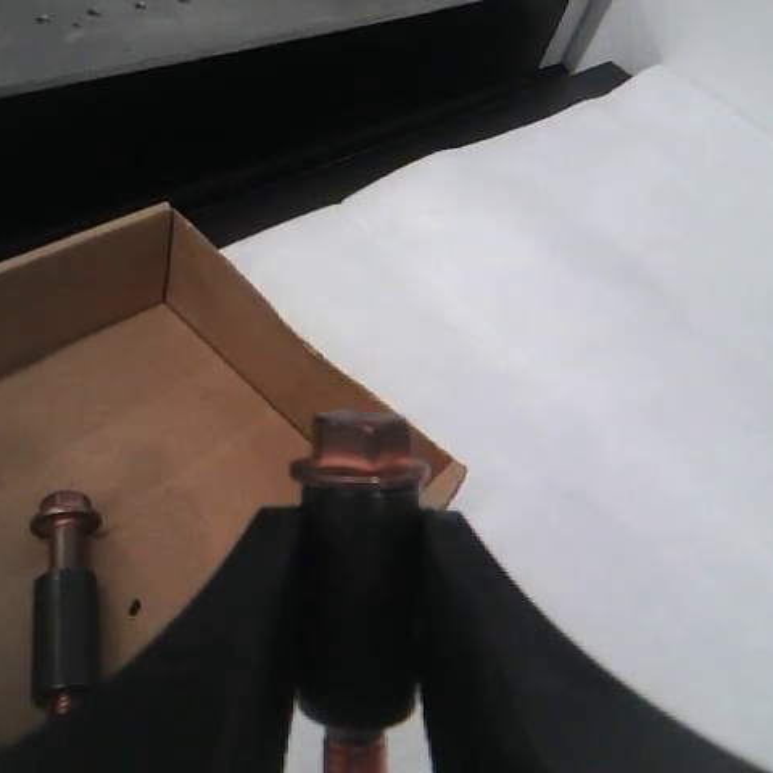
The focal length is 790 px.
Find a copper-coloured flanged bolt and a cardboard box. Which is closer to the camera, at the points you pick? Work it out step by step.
Copper-coloured flanged bolt: pixel (359, 450), depth ≈ 10.8 cm
Cardboard box: pixel (113, 363), depth ≈ 30.2 cm
Compare the depths: 10.8 < 30.2
Answer: copper-coloured flanged bolt
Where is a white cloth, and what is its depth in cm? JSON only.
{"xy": [606, 297], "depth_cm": 42.4}
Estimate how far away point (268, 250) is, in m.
0.370
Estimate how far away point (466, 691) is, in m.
0.081
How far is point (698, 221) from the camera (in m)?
0.501
